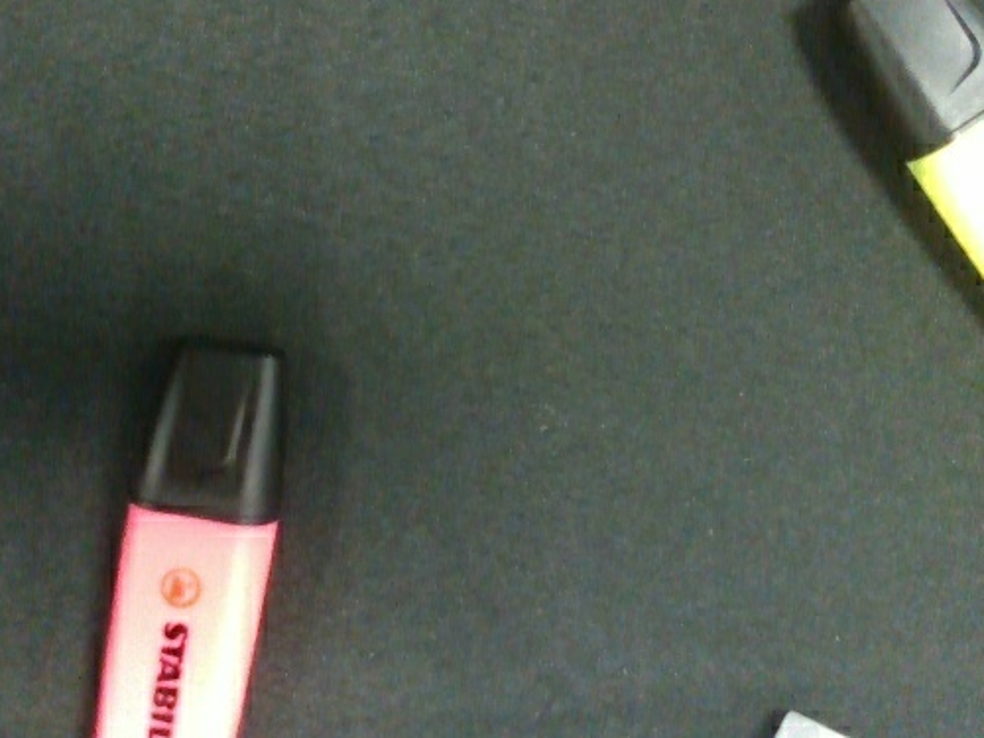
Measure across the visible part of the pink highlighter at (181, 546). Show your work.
True size: about 2.7 cm
Opposite edges: (120, 536), (272, 563)
Size in the image = sqrt((272 - 120)^2 + (563 - 536)^2) = 154 px
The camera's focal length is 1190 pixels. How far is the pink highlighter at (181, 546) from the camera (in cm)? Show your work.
Distance from the camera = focal length * true size / size in the image = 1190 * 2.7 / 154 = 20.9 cm
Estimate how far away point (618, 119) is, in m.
0.227
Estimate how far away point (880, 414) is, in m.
0.227
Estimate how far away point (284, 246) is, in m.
0.228
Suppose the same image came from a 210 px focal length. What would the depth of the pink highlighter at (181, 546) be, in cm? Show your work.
Distance from the camera = focal length * true size / size in the image = 210 * 2.7 / 154 = 3.7 cm
